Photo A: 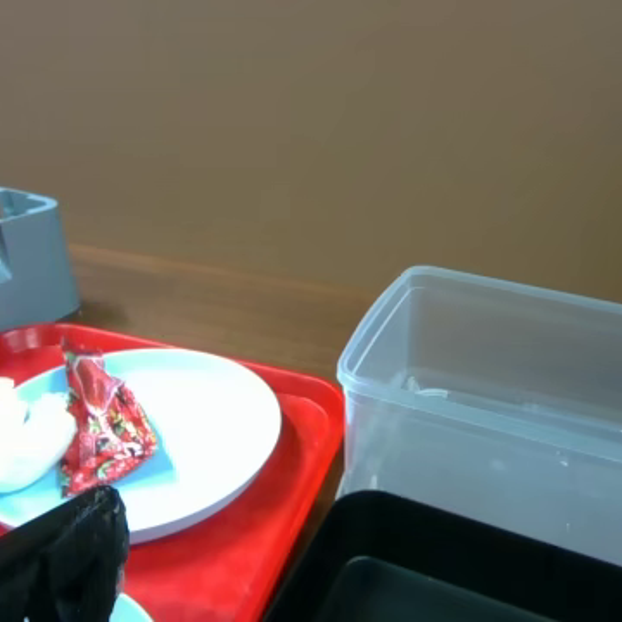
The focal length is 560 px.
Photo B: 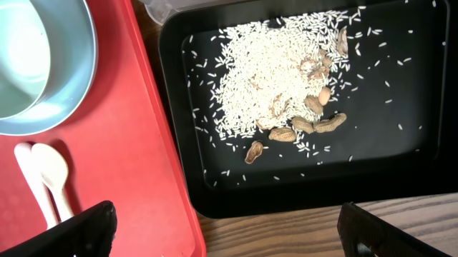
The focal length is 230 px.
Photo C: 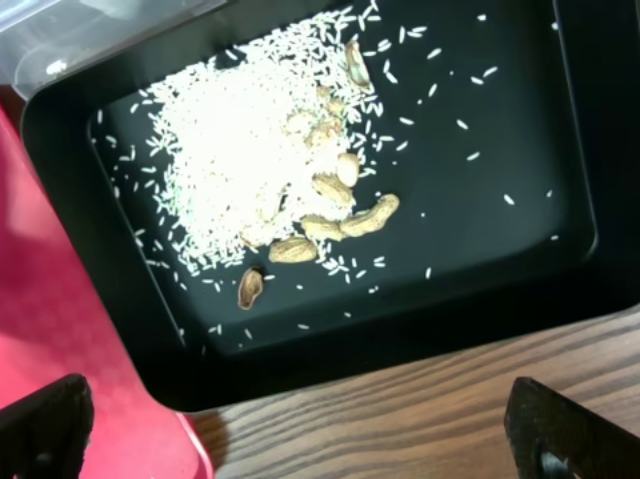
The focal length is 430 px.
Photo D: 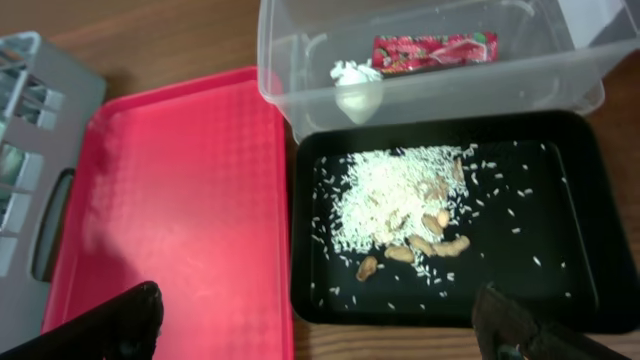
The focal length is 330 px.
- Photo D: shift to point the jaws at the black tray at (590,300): Right 9 in, down 5 in.
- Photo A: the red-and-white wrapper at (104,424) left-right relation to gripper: Left.
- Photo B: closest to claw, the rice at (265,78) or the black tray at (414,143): The rice.
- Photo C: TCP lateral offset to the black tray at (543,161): Right 5 in.
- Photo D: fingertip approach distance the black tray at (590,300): 5 in.
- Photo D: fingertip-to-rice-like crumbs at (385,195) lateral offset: Right 3 in.
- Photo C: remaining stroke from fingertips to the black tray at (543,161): 6 in.
